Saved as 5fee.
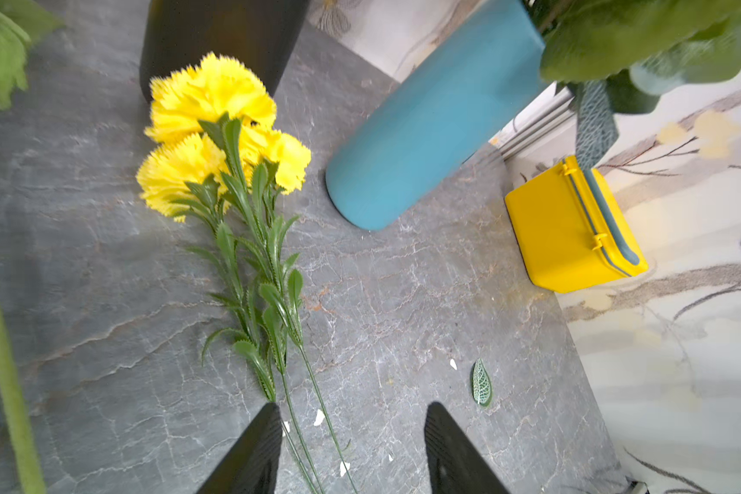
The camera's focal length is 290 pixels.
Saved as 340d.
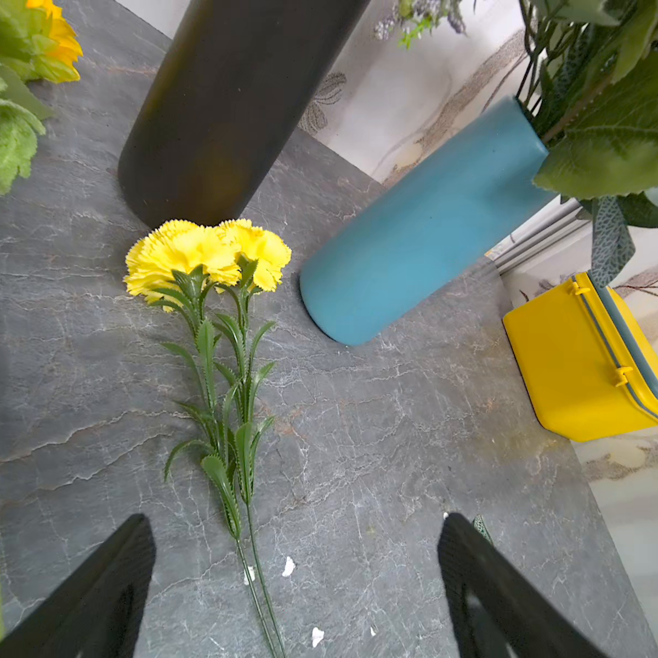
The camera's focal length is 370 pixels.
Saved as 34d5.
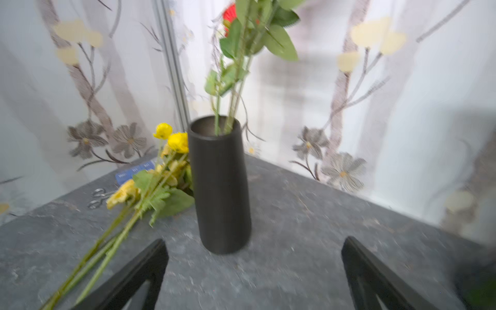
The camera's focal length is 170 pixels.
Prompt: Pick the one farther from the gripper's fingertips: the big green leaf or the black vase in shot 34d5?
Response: The big green leaf

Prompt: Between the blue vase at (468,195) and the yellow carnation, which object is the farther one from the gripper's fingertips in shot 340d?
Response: The blue vase

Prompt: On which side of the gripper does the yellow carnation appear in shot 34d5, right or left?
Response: Left

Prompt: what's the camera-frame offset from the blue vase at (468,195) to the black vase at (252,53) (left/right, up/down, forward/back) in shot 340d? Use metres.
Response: Left 0.137m, up 0.053m and back 0.051m

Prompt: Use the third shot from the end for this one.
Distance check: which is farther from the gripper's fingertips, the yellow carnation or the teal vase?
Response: The teal vase

